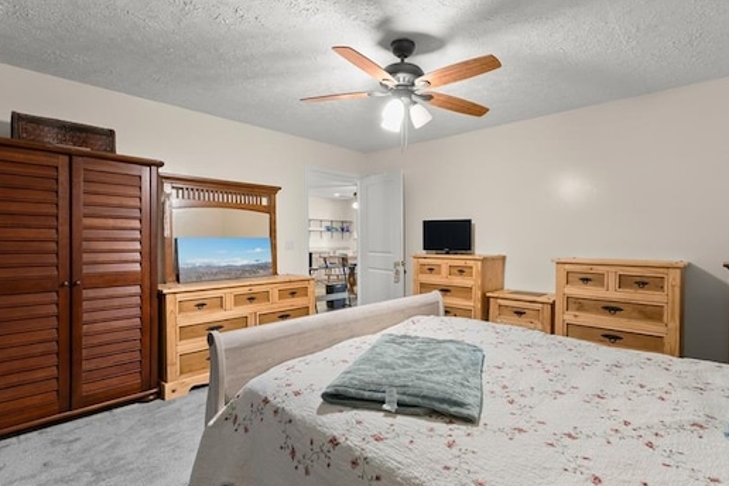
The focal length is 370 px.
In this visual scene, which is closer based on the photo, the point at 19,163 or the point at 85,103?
the point at 19,163

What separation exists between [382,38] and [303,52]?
1.75ft

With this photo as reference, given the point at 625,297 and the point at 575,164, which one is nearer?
the point at 625,297

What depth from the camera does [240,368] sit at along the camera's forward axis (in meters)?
1.64

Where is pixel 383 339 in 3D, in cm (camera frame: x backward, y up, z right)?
(-182, -47, 10)

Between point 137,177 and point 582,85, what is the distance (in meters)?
3.48

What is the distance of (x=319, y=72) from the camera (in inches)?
106

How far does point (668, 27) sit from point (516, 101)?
1242mm

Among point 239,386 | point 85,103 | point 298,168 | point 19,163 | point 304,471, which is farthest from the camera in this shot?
point 298,168

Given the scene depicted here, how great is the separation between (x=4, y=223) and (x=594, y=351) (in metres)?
3.41

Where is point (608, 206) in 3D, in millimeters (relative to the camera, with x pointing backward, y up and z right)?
(-3207, 323, 2192)

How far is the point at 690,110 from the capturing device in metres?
2.76

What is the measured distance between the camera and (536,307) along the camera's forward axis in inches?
130

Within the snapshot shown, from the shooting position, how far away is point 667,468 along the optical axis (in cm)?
85

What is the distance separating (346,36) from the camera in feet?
7.16

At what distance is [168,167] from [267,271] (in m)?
1.33

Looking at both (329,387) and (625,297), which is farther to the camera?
(625,297)

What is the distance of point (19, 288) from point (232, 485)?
2042 millimetres

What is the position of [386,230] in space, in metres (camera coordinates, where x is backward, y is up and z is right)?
(-4.94, 0.16, 0.31)

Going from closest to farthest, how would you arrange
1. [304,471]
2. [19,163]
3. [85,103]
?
1. [304,471]
2. [19,163]
3. [85,103]

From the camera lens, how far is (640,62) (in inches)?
95.0

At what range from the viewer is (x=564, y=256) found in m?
3.48

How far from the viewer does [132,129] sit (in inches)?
129
